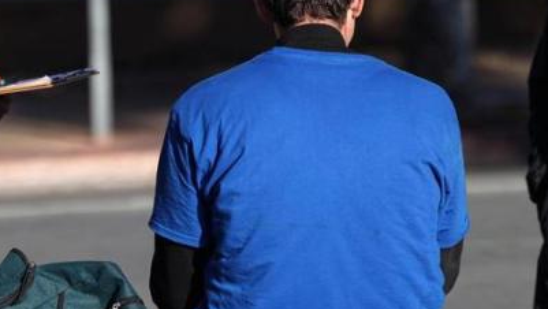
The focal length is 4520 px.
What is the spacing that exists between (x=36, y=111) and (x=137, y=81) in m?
2.39

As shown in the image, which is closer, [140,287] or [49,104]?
[140,287]

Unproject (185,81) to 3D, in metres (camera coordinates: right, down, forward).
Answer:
(-0.64, -0.53, 32.74)

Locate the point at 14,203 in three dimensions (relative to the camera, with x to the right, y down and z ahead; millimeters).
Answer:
(-1420, 266, 24694)

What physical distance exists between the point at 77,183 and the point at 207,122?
57.4 feet

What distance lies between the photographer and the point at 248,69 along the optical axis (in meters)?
8.78

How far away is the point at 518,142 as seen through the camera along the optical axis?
27.4 meters

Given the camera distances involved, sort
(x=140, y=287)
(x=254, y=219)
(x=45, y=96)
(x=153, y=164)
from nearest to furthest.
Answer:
(x=254, y=219), (x=140, y=287), (x=153, y=164), (x=45, y=96)

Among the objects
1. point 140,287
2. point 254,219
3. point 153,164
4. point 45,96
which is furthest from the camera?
point 45,96

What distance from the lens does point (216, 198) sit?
8.71 metres

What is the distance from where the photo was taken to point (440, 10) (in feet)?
96.3

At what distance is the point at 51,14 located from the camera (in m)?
34.1

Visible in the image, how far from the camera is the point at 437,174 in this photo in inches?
349

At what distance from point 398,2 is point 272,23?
25946mm

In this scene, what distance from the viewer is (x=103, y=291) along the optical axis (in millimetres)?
9162

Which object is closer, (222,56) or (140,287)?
(140,287)

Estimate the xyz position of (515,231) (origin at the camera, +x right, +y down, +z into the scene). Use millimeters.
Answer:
(1159, 370, 21721)

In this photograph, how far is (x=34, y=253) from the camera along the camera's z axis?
2098 centimetres

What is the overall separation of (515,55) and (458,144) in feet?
80.9

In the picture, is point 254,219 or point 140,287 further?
point 140,287

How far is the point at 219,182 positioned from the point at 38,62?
2453 centimetres

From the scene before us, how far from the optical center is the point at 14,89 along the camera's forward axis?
9589 millimetres

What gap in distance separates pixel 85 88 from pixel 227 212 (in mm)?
23766
